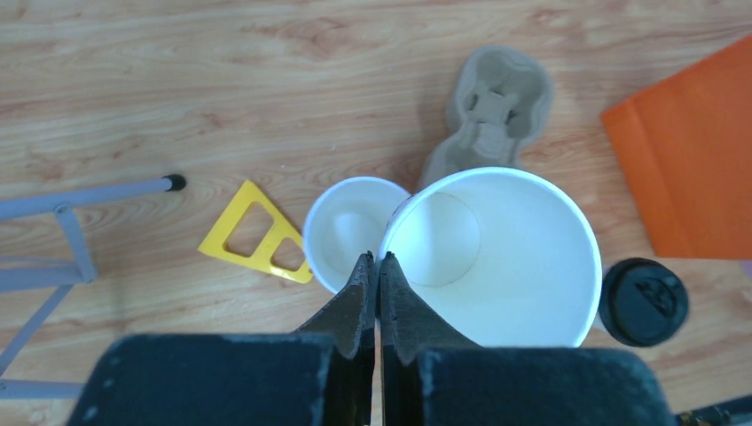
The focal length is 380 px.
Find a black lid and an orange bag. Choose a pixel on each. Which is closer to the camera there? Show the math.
Black lid: at (643, 308), depth ~ 37.4 cm
Orange bag: at (680, 126), depth ~ 41.6 cm
Compare the depths: 37.4 < 41.6
Closer to the camera: black lid
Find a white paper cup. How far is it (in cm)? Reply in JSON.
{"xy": [489, 239], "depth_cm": 19.8}
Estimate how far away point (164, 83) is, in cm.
45.3
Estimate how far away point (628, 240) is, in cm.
50.9
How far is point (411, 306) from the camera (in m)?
0.09
